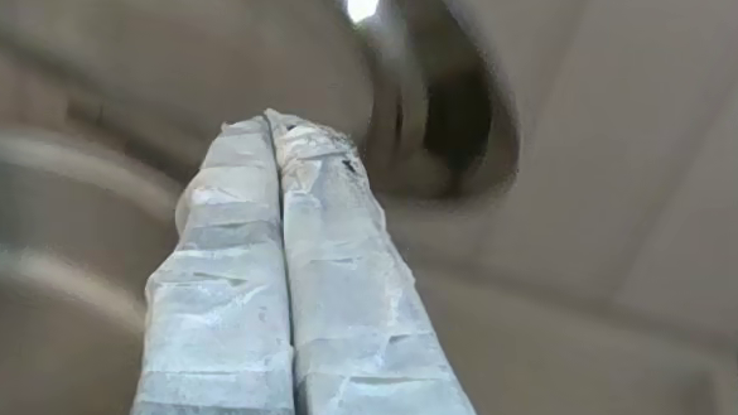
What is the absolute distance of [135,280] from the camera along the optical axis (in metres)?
0.384

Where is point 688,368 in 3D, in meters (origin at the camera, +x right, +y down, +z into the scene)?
(0.170, 0.088, 0.487)

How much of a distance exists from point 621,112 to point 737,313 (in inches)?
5.33

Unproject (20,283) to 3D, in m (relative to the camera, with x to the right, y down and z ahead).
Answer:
(-0.178, 0.039, 0.392)

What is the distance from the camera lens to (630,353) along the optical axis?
0.490 metres

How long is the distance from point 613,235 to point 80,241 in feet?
0.922

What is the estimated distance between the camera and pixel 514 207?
0.468m

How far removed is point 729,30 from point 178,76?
0.276 m

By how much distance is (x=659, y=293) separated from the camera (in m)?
0.480

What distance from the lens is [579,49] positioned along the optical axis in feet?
1.340

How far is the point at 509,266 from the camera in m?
0.493

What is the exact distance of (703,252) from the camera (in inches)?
18.08

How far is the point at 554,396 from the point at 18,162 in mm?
309

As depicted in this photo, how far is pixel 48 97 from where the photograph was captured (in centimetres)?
48.5

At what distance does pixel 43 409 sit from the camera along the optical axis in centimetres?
35.1

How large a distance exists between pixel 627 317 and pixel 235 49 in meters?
0.268

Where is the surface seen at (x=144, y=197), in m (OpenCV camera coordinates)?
(-0.104, -0.004, 0.363)

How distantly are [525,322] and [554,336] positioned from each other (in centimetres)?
1.7
